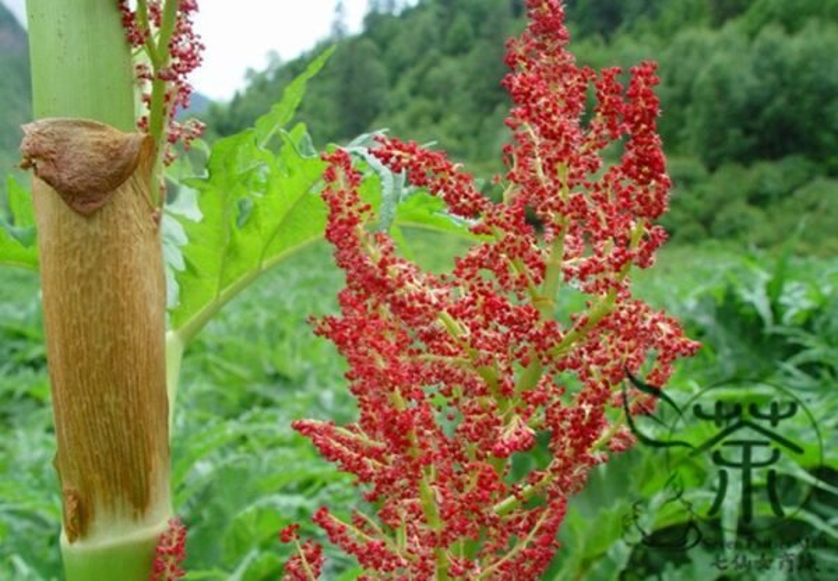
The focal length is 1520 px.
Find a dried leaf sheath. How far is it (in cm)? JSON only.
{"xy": [101, 324], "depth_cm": 45.3}
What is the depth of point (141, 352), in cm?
46.1
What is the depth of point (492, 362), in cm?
45.3
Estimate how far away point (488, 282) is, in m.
0.463
